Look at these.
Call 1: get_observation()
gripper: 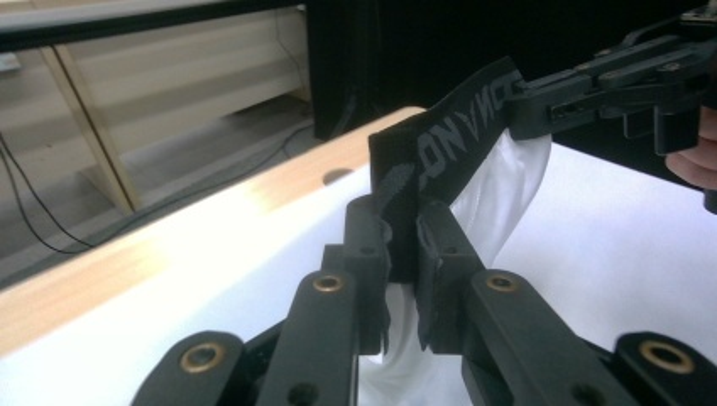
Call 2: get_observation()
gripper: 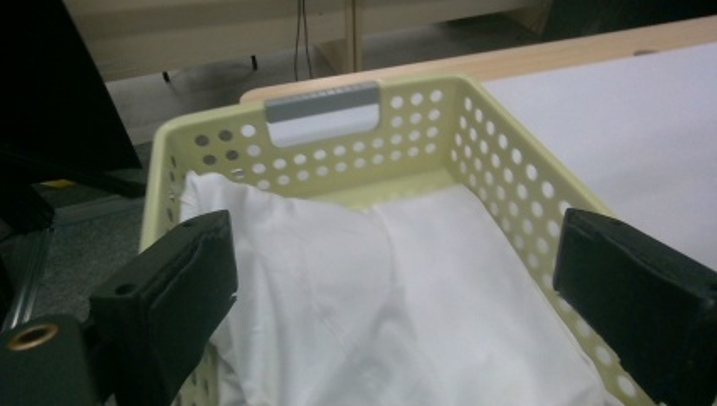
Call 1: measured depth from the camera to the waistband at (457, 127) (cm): 14.9
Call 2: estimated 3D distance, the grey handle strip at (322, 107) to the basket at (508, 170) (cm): 12.8
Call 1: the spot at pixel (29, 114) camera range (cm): 104.7
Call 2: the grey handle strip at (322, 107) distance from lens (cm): 24.7
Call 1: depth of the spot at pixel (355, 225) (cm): 9.2
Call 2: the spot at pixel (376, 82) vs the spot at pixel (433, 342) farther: spot at pixel (376, 82)
